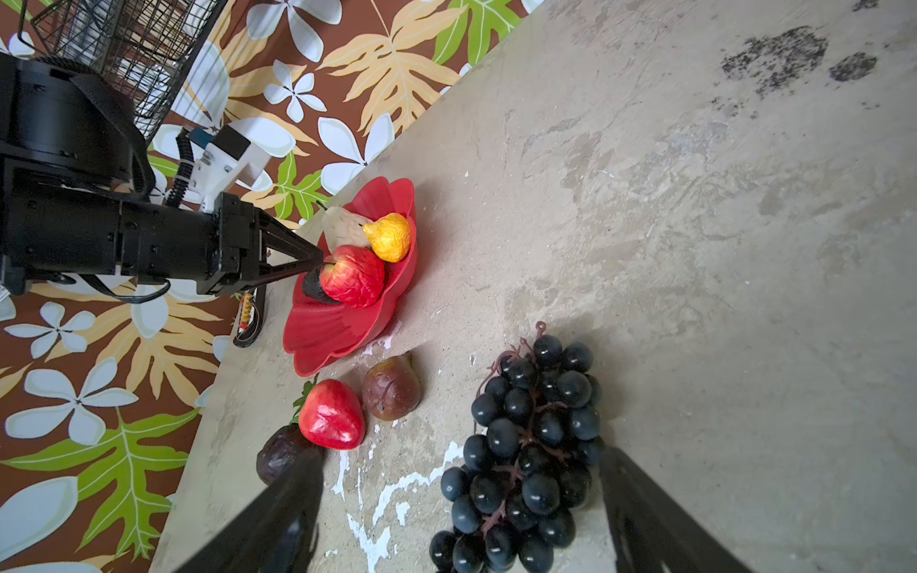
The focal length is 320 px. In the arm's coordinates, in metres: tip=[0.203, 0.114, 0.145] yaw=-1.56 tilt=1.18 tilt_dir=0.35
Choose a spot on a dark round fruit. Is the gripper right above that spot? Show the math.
Dark round fruit: at (539, 486)
Where the gripper would land: (587, 487)
Gap right in the picture: about -0.016 m
Gap up in the picture: about 0.000 m
Picture right, in the arm's axes = (cos(yaw), sin(yaw)) = (cos(-1.56), sin(-1.56)) = (0.011, -1.000)
Picture up, in the arm's axes = (-sin(yaw), cos(yaw)) = (1.000, 0.011)
Move = gap right * picture right + gap up * picture up = -0.016 * (0.011, -1.000) + 0.000 * (1.000, 0.011) = (0.000, 0.016) m
New position = tip + move = (0.203, 0.114) + (0.000, 0.016) = (0.203, 0.130) m
Length of the move = sqrt(0.000^2 + 0.016^2) = 0.016 m
Lined up (within 0.02 m)? 0.016 < 0.02, so yes
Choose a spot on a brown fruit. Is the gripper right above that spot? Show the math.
Brown fruit: at (389, 383)
Where the gripper would land: (587, 487)
Gap right in the picture: about -0.147 m
Gap up in the picture: about 0.079 m
Picture right, in the arm's axes = (cos(yaw), sin(yaw)) = (cos(-1.56), sin(-1.56)) = (0.011, -1.000)
Picture up, in the arm's axes = (-sin(yaw), cos(yaw)) = (1.000, 0.011)
Move = gap right * picture right + gap up * picture up = -0.147 * (0.011, -1.000) + 0.079 * (1.000, 0.011) = (0.077, 0.148) m
New position = tip + move = (0.203, 0.114) + (0.077, 0.148) = (0.280, 0.262) m
Length of the move = sqrt(0.077^2 + 0.148^2) = 0.167 m
Lined up (within 0.02 m)? 0.167 >= 0.02, so no
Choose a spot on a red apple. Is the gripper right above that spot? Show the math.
Red apple: at (351, 277)
Where the gripper would land: (587, 487)
Gap right in the picture: about -0.214 m
Gap up in the picture: about 0.201 m
Picture right, in the arm's axes = (cos(yaw), sin(yaw)) = (cos(-1.56), sin(-1.56)) = (0.011, -1.000)
Picture up, in the arm's axes = (-sin(yaw), cos(yaw)) = (1.000, 0.011)
Move = gap right * picture right + gap up * picture up = -0.214 * (0.011, -1.000) + 0.201 * (1.000, 0.011) = (0.199, 0.216) m
New position = tip + move = (0.203, 0.114) + (0.199, 0.216) = (0.402, 0.330) m
Length of the move = sqrt(0.199^2 + 0.216^2) = 0.294 m
Lined up (within 0.02 m)? 0.294 >= 0.02, so no
